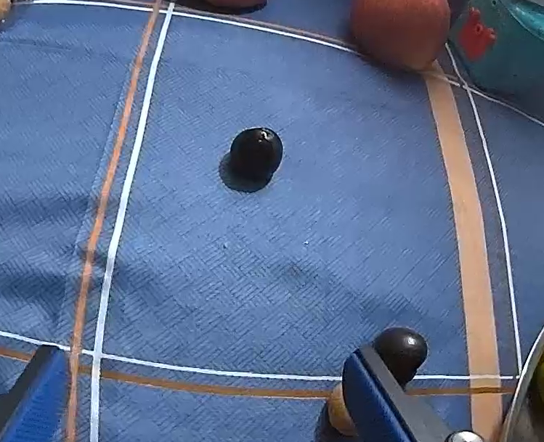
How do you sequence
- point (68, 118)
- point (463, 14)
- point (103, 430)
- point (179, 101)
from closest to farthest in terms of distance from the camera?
point (103, 430) < point (68, 118) < point (179, 101) < point (463, 14)

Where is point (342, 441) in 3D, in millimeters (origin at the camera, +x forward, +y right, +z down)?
(183, 35, 99)

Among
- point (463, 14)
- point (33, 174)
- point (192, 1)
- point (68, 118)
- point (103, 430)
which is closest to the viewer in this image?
point (103, 430)

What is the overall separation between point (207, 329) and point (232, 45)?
18.0 cm

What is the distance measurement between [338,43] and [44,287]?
25.3cm

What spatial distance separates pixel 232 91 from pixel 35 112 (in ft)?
0.37

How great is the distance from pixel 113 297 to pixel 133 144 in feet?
0.27

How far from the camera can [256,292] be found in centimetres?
20.2

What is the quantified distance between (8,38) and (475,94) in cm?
34.7

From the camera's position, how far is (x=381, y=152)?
0.871ft

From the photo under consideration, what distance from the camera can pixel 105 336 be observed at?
0.571ft

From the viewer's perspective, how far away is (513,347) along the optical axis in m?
0.23

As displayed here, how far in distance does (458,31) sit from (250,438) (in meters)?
0.36

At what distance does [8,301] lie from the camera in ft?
0.54

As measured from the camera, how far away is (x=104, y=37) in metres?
0.25

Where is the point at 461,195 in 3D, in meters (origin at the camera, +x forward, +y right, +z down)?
(0.272, 0.124, -0.017)

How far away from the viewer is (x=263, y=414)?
0.18 m

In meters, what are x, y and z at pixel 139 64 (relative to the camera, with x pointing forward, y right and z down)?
(0.243, -0.076, -0.093)

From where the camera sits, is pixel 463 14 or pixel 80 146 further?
pixel 463 14

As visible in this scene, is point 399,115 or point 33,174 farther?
point 399,115

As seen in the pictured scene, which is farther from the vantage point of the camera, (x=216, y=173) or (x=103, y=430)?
(x=216, y=173)

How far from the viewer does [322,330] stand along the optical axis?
8.03 inches

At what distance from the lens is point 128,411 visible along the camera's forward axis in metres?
0.16
